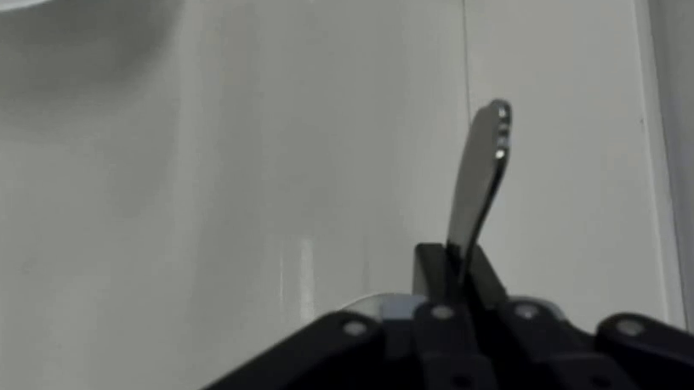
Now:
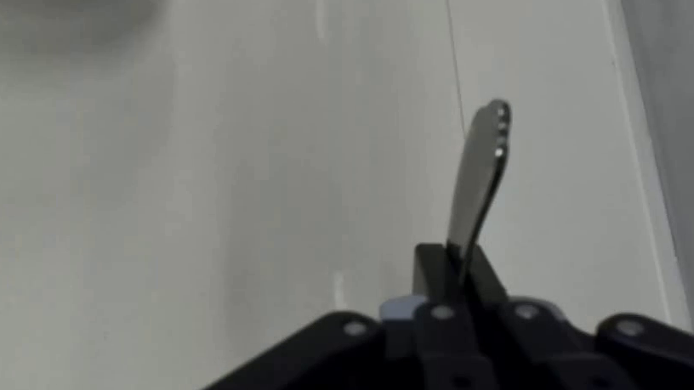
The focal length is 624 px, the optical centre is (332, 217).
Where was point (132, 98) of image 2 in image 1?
[134, 139]
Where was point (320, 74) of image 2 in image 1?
[334, 104]
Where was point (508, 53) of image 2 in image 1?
[526, 87]
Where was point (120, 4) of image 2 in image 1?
[125, 28]
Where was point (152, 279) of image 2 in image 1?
[149, 348]
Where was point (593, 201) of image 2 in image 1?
[606, 260]
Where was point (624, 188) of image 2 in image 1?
[641, 251]
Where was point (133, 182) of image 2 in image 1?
[133, 237]
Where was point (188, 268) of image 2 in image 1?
[187, 331]
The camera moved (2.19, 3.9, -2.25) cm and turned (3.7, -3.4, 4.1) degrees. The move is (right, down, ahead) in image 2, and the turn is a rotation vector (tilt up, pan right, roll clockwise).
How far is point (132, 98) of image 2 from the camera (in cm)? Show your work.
Match in image 1: (134, 139)
Lens distortion: small
With the camera's turn undone = (134, 139) rotated by (-3.7, 3.4, -4.1) degrees = (171, 193)
Shift in y = 193 - 98 = 95 px
Pixels from centre = 193 - 217 = -24 px
Depth = (focal length × move down - pixels from centre × move ahead) / shift = (624 × 3.9 - (-24) × (-2.25)) / 95 = (2433.6 - 54) / 95 = 2379.6 / 95 = 25.0 cm
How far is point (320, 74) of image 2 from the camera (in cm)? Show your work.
Match in image 1: (334, 104)
Lens distortion: small
With the camera's turn undone = (334, 104) rotated by (-3.7, 3.4, -4.1) degrees = (364, 144)
Shift in y = 144 - 74 = 70 px
Pixels from centre = 144 - 217 = -73 px
Depth = (focal length × move down - pixels from centre × move ahead) / shift = (624 × 3.9 - (-73) × (-2.25)) / 70 = (2433.6 - 164.25) / 70 = 2269.35 / 70 = 32.4 cm
